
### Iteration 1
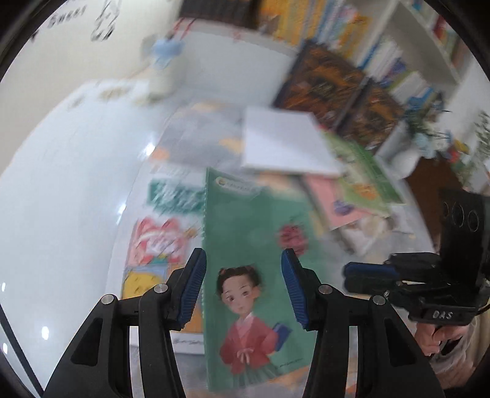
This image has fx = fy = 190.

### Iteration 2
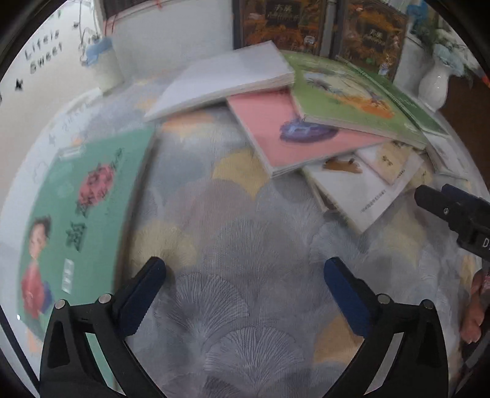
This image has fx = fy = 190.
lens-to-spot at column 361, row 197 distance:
11.6 centimeters.
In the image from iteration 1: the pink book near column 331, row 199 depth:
27.8 centimeters.
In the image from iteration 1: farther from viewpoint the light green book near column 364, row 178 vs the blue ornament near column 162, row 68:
The light green book.
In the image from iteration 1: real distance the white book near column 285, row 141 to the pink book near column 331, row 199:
13.7 centimeters.
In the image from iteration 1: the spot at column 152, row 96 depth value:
35.0 centimeters.
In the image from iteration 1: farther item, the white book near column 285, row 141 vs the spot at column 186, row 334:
The white book near column 285, row 141.
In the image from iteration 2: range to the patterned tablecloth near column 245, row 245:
11.4 centimeters.
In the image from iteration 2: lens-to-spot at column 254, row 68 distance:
17.1 centimeters.
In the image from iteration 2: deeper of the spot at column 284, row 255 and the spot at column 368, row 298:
The spot at column 284, row 255.
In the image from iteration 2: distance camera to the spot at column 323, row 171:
12.8 centimeters.
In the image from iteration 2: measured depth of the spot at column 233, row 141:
15.8 centimeters.
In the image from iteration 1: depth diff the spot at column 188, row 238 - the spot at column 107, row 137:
-5.7 centimeters.
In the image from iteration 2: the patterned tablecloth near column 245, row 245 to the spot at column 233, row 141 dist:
9.2 centimeters.
